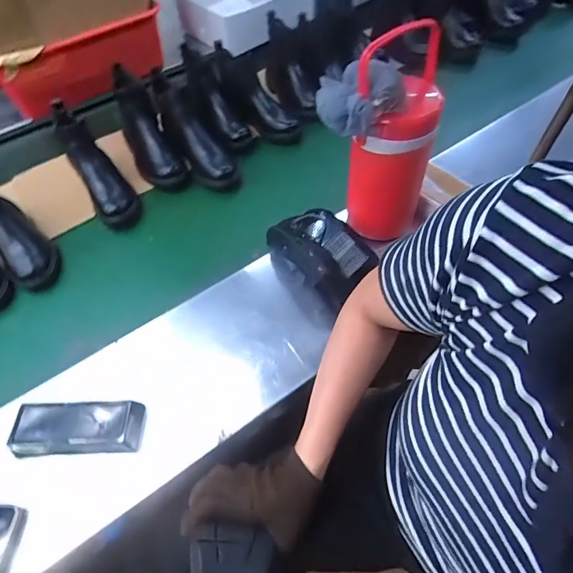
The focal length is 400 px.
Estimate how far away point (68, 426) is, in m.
0.493
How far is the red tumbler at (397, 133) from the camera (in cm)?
59.1
